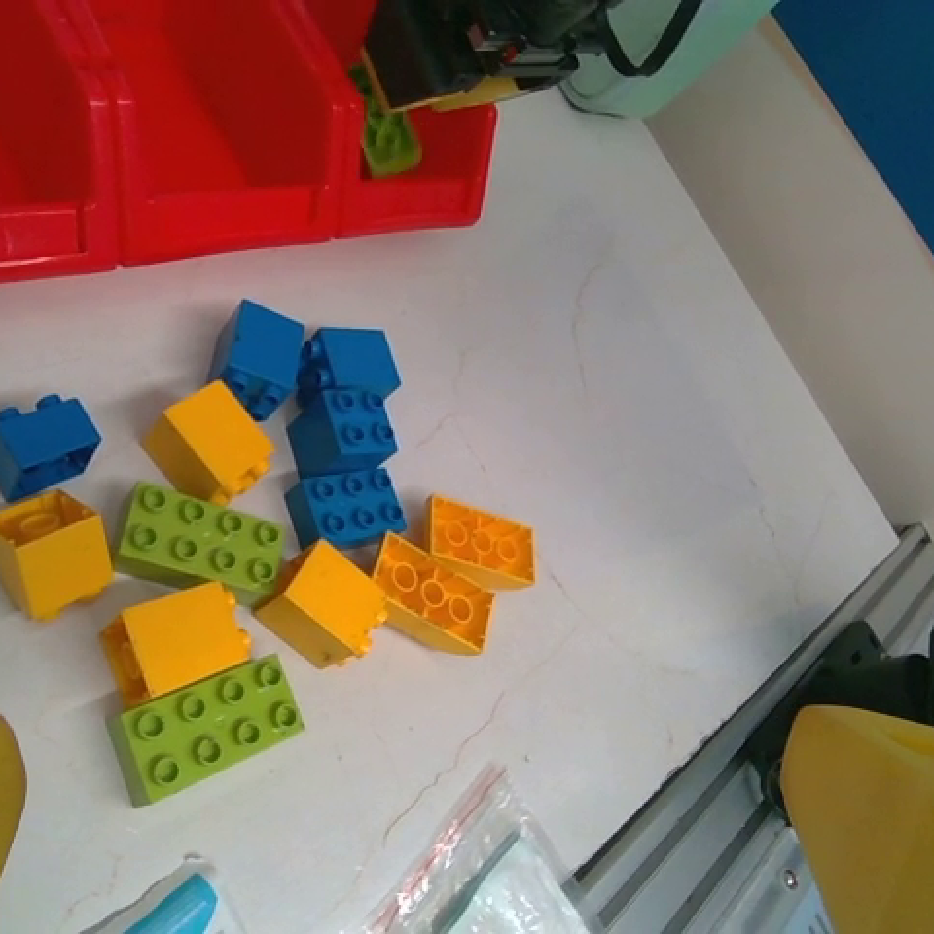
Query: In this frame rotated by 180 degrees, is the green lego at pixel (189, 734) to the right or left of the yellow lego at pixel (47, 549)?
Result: left
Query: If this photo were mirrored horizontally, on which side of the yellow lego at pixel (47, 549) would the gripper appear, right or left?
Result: left
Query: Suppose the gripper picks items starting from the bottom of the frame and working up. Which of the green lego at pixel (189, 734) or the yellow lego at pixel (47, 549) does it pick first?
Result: the green lego
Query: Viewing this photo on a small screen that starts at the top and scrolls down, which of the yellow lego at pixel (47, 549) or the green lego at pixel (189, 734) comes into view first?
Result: the yellow lego
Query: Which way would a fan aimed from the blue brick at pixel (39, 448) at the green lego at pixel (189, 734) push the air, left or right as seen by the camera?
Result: right
